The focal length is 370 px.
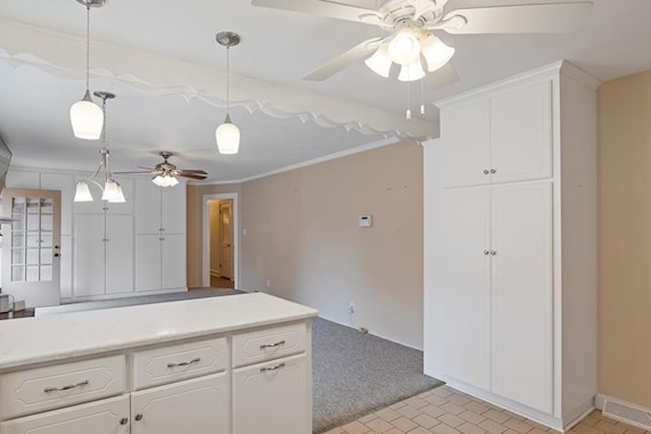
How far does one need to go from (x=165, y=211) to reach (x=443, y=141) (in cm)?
548

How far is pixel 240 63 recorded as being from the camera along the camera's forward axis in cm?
227

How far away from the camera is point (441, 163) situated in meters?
3.11

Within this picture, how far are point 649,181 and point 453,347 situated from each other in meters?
1.75

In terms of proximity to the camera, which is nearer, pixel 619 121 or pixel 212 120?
pixel 619 121

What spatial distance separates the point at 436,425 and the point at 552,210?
1.59 m

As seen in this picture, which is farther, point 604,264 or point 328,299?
point 328,299

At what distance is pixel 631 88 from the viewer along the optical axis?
263 cm

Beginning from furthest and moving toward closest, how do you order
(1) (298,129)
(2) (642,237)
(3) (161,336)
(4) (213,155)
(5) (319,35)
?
1. (4) (213,155)
2. (1) (298,129)
3. (2) (642,237)
4. (5) (319,35)
5. (3) (161,336)

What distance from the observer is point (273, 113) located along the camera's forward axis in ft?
8.99

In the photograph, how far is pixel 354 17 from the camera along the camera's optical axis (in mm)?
1345

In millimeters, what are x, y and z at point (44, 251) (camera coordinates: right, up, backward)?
(-4343, -529, -5570)

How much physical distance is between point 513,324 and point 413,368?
114cm

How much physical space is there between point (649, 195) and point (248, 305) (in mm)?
2692

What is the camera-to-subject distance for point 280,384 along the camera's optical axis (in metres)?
1.83

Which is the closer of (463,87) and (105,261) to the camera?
(463,87)

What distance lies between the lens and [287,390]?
1847 mm

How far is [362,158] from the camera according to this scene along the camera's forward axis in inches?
184

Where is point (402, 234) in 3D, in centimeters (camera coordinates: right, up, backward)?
(85, -19, -415)

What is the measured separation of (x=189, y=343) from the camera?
5.21 feet

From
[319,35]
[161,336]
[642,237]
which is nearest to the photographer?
[161,336]

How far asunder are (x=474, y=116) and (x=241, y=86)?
1.72m

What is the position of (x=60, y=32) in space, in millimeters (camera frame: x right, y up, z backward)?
(-1340, 931, -1853)
